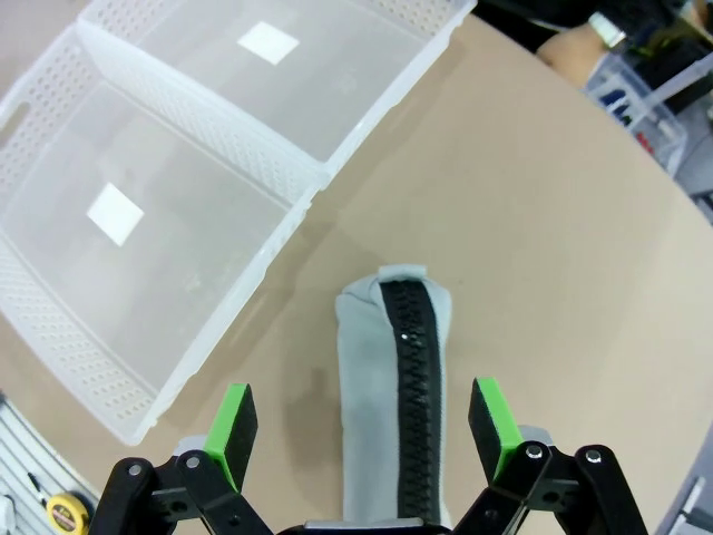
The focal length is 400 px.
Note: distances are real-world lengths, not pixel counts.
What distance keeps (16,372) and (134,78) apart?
29.1 cm

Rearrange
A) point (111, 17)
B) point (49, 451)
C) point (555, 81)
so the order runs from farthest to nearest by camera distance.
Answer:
1. point (49, 451)
2. point (555, 81)
3. point (111, 17)

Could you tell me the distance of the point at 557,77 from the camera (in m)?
0.36

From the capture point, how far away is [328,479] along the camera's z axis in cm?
29.2

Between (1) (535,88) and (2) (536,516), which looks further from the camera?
(1) (535,88)

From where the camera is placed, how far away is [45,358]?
21.3 cm

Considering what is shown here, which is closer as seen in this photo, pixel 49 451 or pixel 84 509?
pixel 84 509

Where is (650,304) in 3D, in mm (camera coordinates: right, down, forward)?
(297, 30, 335)

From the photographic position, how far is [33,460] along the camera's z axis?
38.3 centimetres

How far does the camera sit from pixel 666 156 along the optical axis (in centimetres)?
133.8

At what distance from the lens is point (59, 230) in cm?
29.5

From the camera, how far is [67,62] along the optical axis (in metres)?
0.27

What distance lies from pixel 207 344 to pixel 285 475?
0.14 meters

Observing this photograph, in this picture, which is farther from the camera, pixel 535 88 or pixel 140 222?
pixel 535 88

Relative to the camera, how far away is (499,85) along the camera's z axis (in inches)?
13.76

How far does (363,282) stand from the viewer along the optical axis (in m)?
0.28

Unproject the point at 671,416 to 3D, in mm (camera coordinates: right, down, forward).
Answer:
(337, 152, 322)

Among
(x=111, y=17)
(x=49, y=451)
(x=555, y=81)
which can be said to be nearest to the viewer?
(x=111, y=17)

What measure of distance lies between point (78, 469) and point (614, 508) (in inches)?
15.34

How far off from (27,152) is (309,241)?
29.5cm

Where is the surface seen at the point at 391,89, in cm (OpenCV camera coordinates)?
(2.3, -12.6, 25.6)

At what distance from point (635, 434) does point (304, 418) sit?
32.4cm

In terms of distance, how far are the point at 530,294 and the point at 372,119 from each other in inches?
7.65
